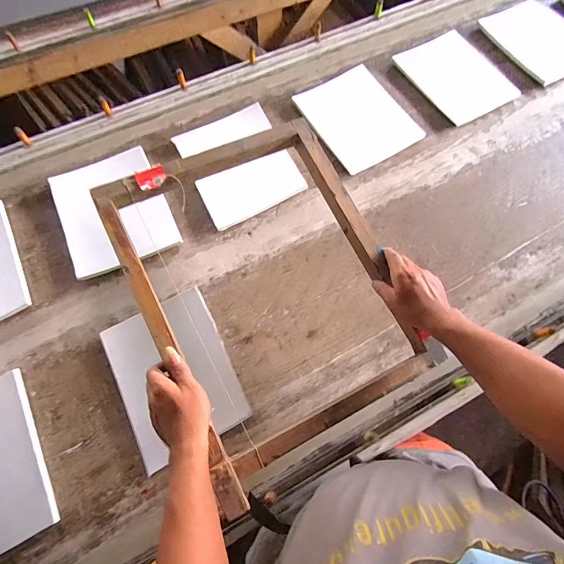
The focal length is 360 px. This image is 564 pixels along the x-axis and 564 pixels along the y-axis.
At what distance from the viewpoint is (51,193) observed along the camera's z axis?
0.776 m

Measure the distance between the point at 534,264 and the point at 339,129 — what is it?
20.41 inches

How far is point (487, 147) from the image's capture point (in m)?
0.851

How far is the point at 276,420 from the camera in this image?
0.641 m

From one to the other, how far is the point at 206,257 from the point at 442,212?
1.694 ft

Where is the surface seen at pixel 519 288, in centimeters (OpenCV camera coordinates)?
(47.8, 1.3, 72.4)

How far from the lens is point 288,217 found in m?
0.793

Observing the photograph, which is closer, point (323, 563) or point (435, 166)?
point (323, 563)

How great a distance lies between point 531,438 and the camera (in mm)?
413

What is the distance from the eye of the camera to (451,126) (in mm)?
874

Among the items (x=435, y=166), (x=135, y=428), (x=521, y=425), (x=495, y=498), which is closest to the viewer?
(x=495, y=498)

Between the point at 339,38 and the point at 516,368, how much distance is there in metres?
0.928

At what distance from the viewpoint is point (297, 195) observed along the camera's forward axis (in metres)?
0.816

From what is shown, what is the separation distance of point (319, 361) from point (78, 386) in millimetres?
440

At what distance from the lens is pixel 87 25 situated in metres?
1.024

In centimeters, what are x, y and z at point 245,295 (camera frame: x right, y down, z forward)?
(-7.3, 2.7, 72.6)

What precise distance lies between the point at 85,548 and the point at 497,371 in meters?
0.662

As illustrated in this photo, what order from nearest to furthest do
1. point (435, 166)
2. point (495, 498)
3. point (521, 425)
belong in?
point (495, 498) → point (521, 425) → point (435, 166)

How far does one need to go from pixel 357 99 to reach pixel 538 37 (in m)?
0.525

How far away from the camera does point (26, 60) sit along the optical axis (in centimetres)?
99.6

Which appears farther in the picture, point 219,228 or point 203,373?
point 219,228

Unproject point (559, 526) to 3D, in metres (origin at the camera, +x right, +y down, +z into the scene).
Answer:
(0.416, 0.368, 0.531)

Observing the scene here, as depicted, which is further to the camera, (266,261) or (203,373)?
(266,261)
